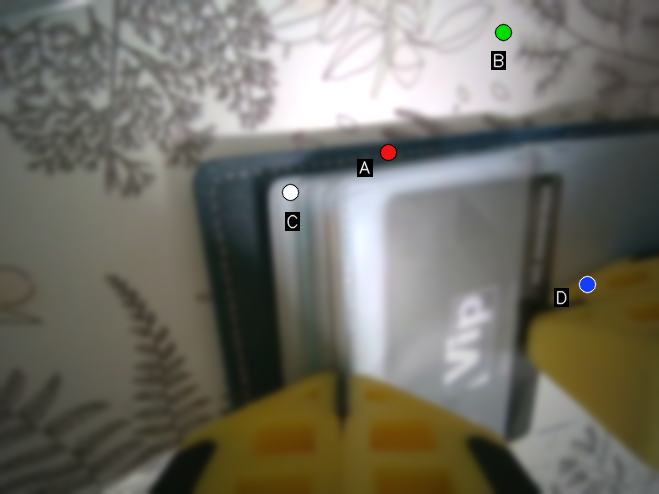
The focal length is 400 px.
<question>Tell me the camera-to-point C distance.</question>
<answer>80mm</answer>
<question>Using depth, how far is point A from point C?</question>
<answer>28mm</answer>
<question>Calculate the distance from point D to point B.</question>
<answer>75mm</answer>
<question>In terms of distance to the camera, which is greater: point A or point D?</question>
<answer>point D</answer>
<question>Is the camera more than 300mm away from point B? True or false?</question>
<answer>false</answer>
